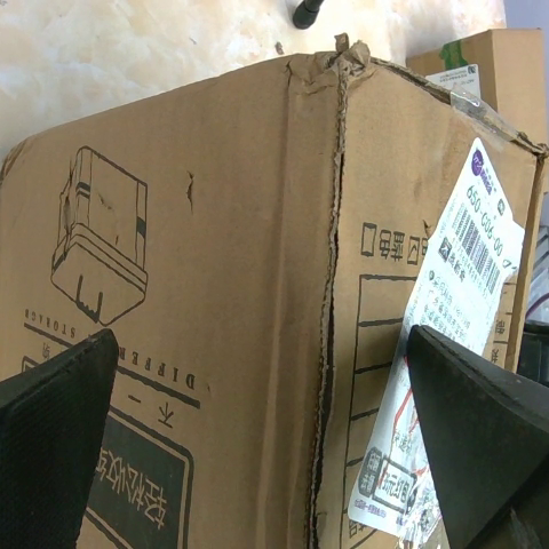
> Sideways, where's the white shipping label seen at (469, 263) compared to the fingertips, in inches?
Right by 2.8 inches.
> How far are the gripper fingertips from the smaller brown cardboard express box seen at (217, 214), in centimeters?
4.0 centimeters.
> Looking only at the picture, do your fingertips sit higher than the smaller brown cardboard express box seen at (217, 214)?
No.
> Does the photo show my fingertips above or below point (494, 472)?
Above.
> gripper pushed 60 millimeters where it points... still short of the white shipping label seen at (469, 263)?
No.
